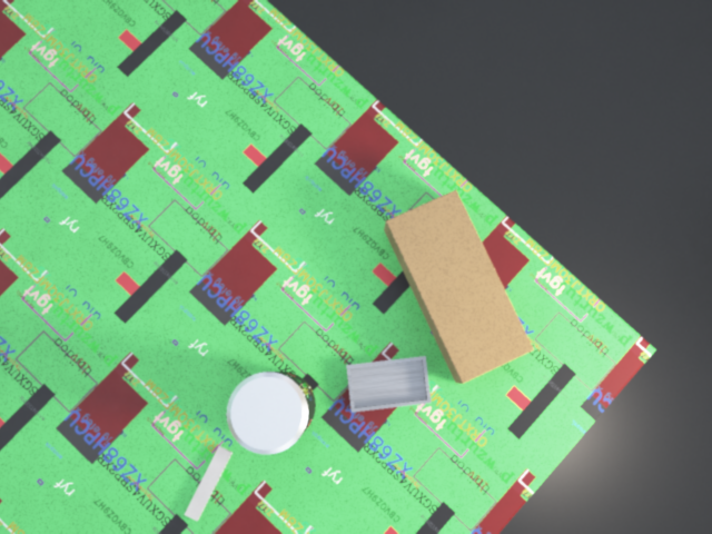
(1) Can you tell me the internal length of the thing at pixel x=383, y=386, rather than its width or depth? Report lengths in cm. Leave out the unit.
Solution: 7.1
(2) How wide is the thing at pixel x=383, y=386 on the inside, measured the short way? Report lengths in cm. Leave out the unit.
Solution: 3.8
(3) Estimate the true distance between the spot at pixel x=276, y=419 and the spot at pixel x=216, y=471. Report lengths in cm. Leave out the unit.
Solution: 14.5
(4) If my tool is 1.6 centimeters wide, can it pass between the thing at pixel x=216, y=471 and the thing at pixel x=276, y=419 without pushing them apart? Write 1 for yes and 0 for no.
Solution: 1
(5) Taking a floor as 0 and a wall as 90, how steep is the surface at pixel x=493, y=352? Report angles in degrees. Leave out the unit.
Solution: 0
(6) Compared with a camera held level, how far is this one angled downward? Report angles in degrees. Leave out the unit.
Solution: 82
